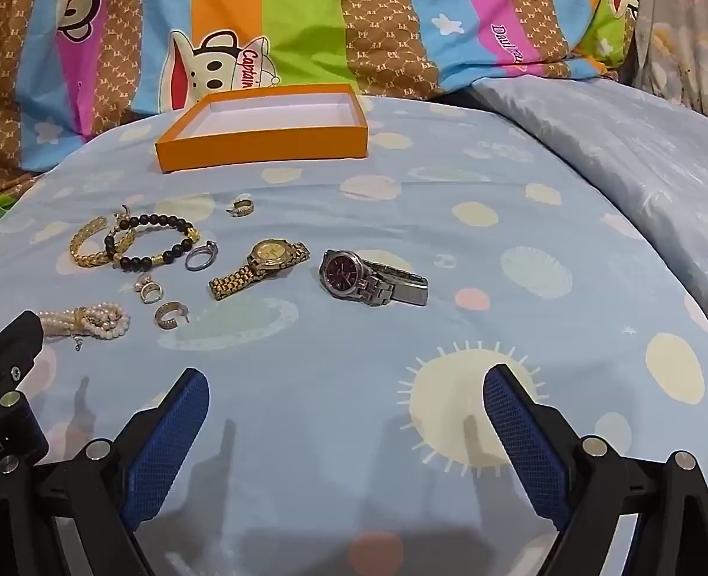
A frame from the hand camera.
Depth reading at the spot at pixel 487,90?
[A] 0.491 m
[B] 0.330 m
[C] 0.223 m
A

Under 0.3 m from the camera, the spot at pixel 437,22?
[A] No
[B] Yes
A

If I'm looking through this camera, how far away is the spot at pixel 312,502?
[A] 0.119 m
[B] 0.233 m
A

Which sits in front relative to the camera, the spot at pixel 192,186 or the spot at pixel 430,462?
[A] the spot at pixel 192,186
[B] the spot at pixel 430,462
B

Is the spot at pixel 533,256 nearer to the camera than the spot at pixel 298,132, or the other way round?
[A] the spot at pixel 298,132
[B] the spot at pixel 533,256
B

